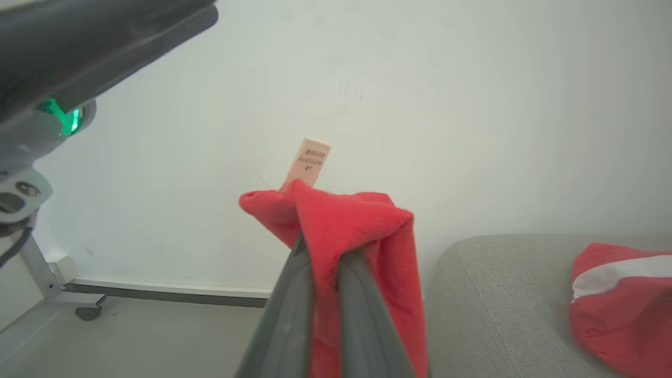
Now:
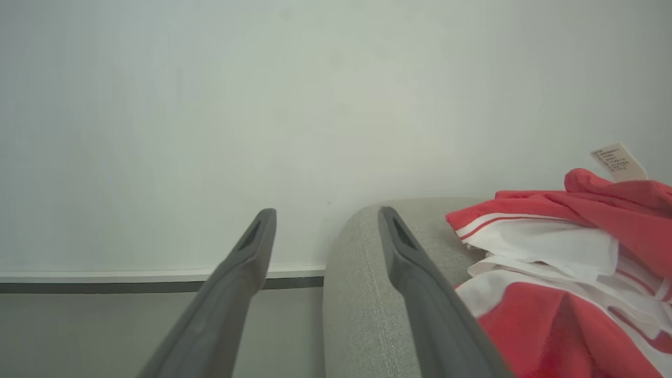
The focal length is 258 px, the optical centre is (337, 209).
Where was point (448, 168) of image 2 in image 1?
[531, 208]
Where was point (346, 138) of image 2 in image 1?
[441, 188]
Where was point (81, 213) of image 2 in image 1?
[248, 244]
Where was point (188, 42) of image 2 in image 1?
[337, 134]
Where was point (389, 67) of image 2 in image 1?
[475, 137]
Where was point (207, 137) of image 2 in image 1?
[341, 192]
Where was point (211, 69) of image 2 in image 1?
[349, 149]
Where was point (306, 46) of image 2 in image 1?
[414, 130]
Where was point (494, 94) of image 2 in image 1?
[566, 148]
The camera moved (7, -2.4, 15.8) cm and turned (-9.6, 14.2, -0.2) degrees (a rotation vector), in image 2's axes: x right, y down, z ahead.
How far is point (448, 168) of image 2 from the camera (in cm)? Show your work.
In image 1: (531, 208)
Lens distortion: small
With the camera's turn undone = (531, 208) rotated by (9.6, -14.2, 0.2) degrees = (447, 168)
Shift in x = 447 − 448 = -1 px, too small to triangulate
Depth by eye ≈ 46.4 cm
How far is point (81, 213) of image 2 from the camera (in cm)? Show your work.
In image 1: (248, 244)
Lens distortion: too large to triangulate
Depth by eye ≈ 44.6 cm
